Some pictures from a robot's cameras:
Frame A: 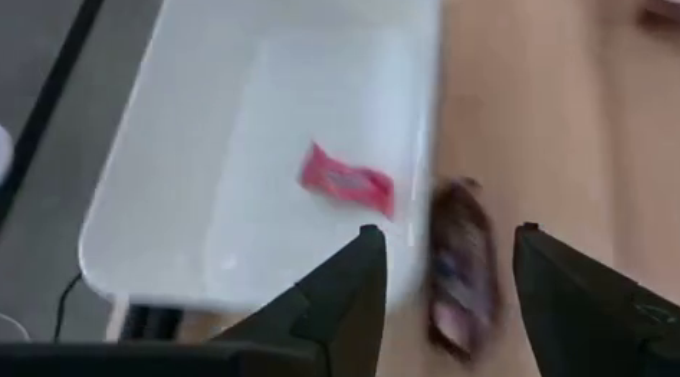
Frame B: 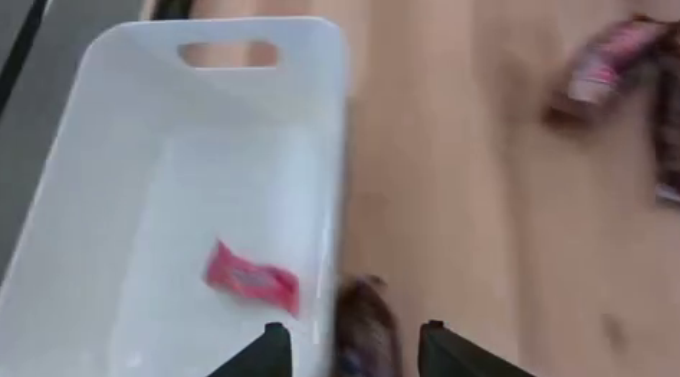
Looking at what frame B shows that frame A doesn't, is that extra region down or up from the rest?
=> up
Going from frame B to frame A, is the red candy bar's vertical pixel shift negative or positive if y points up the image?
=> positive
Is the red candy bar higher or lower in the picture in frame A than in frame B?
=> higher
